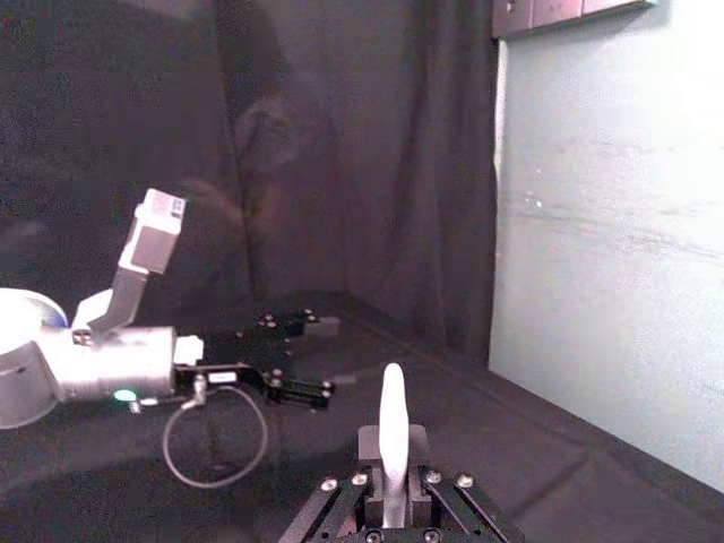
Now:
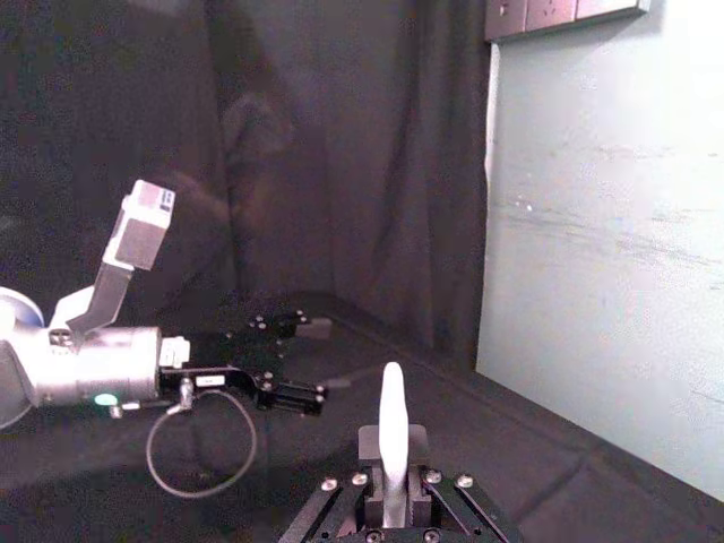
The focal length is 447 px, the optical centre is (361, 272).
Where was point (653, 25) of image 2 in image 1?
[659, 20]
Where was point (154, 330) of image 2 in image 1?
[169, 330]
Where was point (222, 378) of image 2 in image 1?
[233, 375]
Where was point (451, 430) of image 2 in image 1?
[458, 425]
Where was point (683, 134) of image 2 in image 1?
[693, 127]
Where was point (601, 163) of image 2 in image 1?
[610, 158]
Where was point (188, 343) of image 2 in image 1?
[201, 342]
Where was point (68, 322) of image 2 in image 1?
[89, 323]
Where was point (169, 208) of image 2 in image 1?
[179, 215]
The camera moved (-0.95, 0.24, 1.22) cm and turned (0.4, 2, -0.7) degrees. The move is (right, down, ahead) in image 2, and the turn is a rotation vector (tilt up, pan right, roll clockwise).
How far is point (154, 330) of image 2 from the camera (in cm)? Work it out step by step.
In image 1: (169, 330)
Lens distortion: small
With the camera's turn undone = (169, 330) rotated by (-0.4, -2, 0.7) degrees = (149, 332)
Shift in x = 149 − 154 = -5 px, too small to triangulate
Estimated depth ≈ 36.0 cm
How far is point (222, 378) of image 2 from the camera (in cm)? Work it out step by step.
In image 1: (233, 375)
Lens distortion: small
With the camera's turn undone = (233, 375) rotated by (-0.4, -2, 0.7) degrees = (214, 378)
Shift in x = 214 − 222 = -8 px, too small to triangulate
Estimated depth ≈ 36.5 cm
